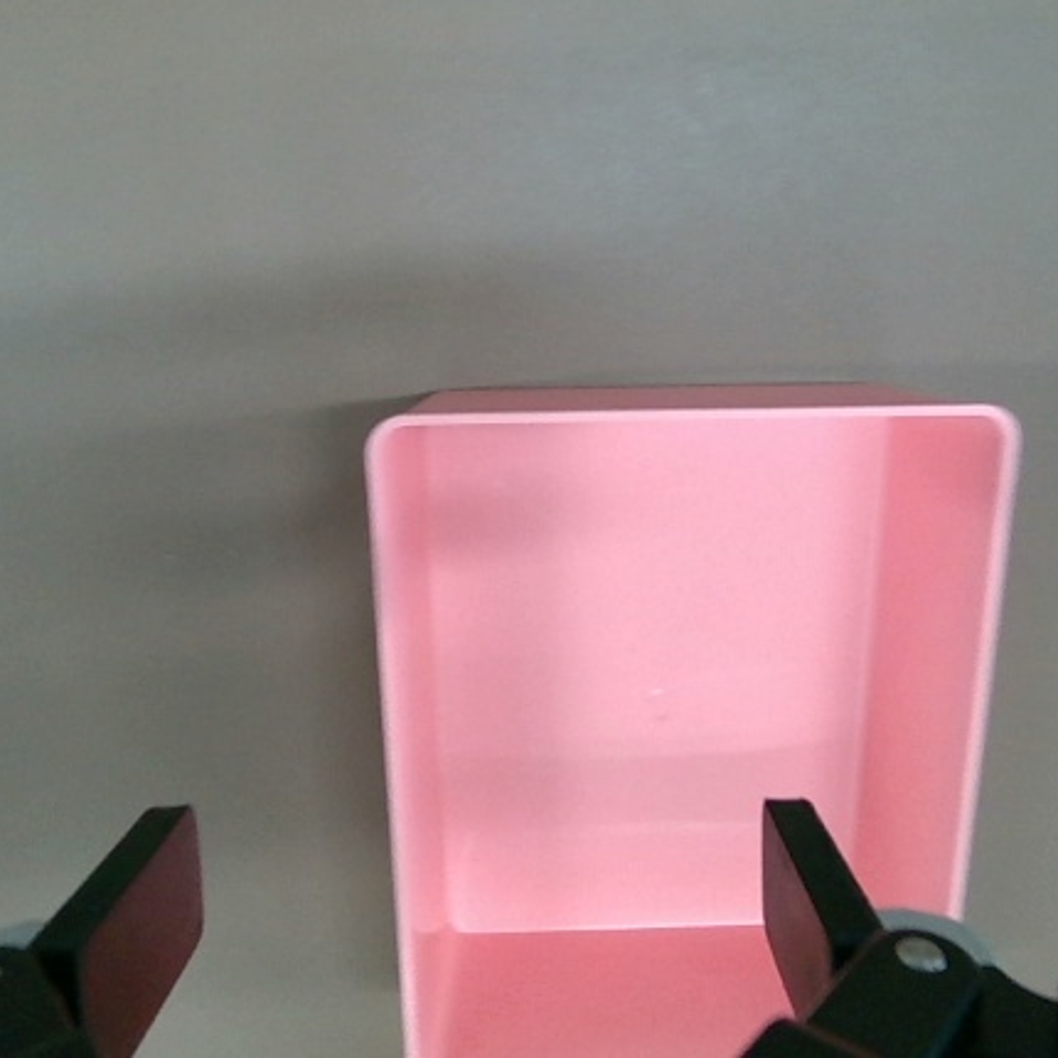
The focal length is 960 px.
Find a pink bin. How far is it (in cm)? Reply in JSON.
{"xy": [668, 608], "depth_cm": 47.1}
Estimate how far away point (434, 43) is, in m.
0.401
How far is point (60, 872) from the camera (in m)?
0.502
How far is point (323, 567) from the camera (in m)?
0.461
